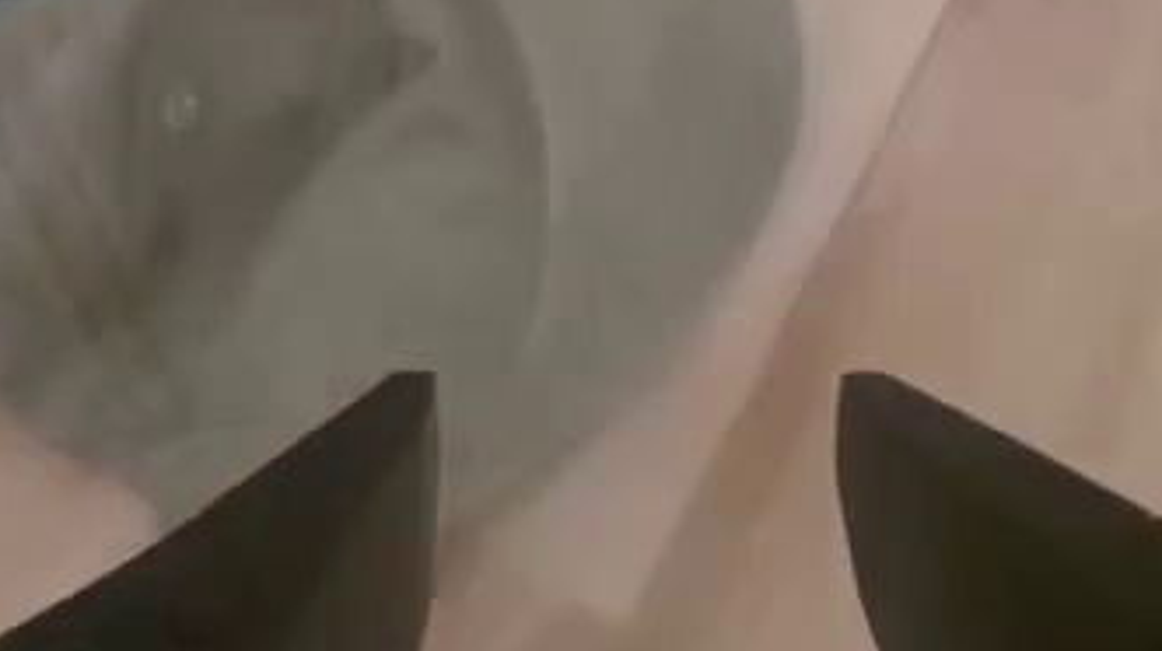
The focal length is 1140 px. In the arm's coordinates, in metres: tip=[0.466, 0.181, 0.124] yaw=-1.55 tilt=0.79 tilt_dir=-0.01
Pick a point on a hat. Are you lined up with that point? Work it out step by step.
Hat: pixel (603, 117)
Going straight down, the gripper lands at: (574, 591)
Error right in the image ≈ 0.005 m
Error up in the image ≈ 0.085 m
Image right, in the arm's axes = (cos(yaw), sin(yaw)) = (cos(-1.55), sin(-1.55)) = (0.021, -1.000)
Image up, in the arm's axes = (-sin(yaw), cos(yaw)) = (1.000, 0.021)
Move = error right × image right + error up × image up = 0.005 × (0.021, -1.000) + 0.085 × (1.000, 0.021) = (0.085, -0.003) m
New position = tip + move = (0.466, 0.181) + (0.085, -0.003) = (0.551, 0.178) m
Length of the move = √(0.085² + (-0.003)²) = 0.085 m
Lined up (within 0.02 m)? 0.085 ≥ 0.02, so no
